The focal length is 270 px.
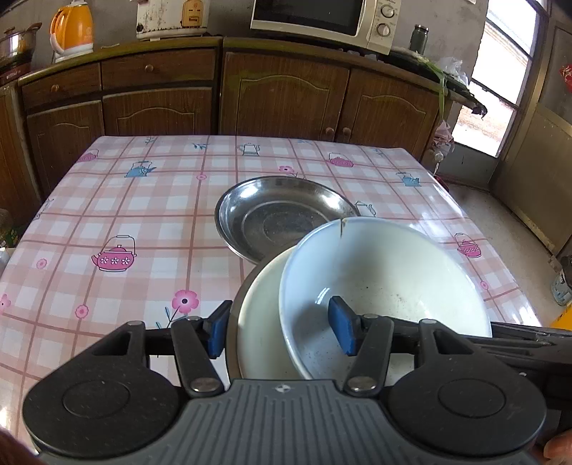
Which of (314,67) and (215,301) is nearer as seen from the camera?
(215,301)

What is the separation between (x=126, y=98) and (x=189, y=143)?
0.316 metres

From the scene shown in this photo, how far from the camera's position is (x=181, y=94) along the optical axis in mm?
608

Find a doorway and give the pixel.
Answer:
(501, 72)

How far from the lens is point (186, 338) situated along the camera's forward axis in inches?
3.10

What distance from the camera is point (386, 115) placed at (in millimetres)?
711

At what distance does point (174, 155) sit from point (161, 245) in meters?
0.243

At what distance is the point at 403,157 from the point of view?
633mm

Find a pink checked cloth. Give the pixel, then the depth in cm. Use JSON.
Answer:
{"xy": [125, 214], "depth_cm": 33.7}

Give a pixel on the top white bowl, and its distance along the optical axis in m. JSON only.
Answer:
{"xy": [386, 286], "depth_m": 0.157}

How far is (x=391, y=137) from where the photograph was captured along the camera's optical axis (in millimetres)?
766

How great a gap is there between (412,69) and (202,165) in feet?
2.412

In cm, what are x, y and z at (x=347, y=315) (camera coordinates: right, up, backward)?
(2.7, -3.1, -10.9)

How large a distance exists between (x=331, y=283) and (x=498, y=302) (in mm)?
355

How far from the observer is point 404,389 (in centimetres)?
5.4

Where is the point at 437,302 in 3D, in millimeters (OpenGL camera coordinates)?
(94, -36, -142)

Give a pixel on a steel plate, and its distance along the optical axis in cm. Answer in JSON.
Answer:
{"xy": [279, 214], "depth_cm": 37.7}

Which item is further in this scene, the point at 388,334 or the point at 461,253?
the point at 461,253

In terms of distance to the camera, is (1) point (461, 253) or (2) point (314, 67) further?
(2) point (314, 67)

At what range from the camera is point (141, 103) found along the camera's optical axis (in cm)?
59.5

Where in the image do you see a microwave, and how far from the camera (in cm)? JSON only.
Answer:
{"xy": [321, 18], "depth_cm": 54.6}

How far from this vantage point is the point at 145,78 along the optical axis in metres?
0.547
